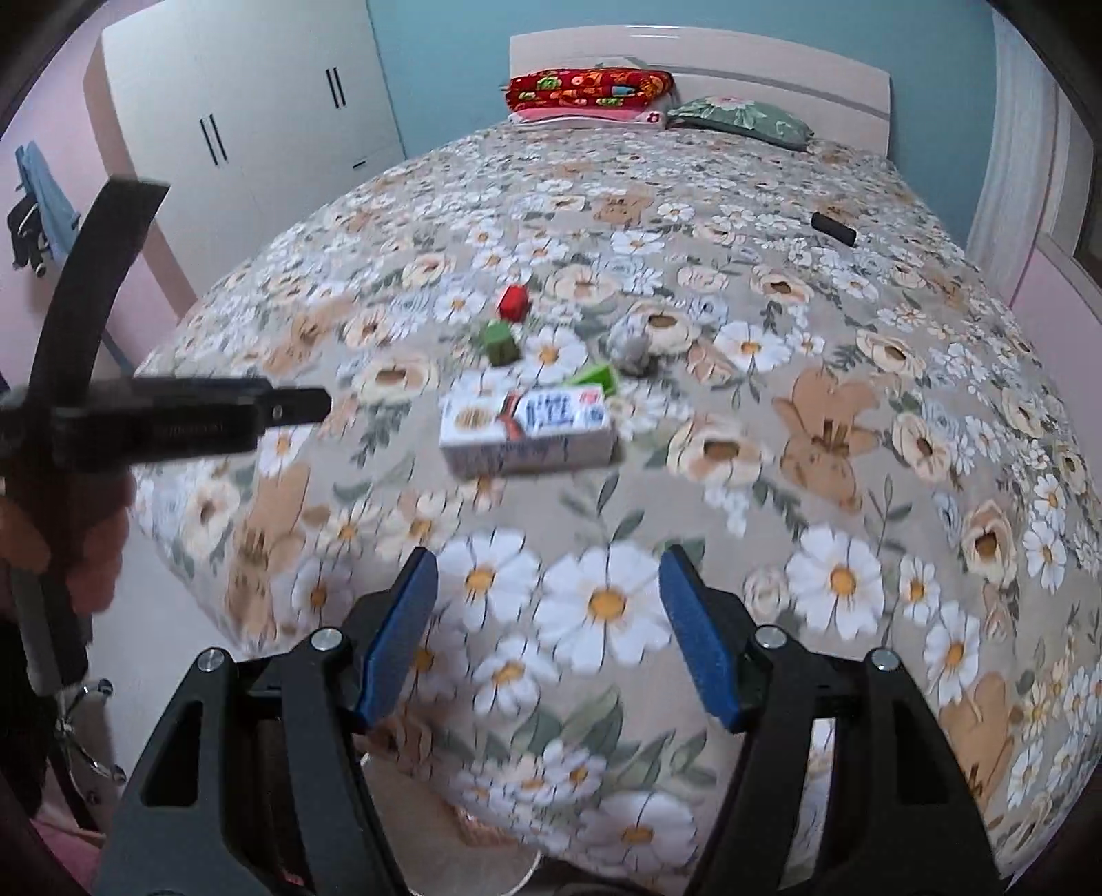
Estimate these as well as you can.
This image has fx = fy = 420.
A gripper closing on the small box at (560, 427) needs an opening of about 5.8 centimeters.
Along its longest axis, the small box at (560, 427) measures 11.9 centimeters.
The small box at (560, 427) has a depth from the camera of 28.5 centimeters.
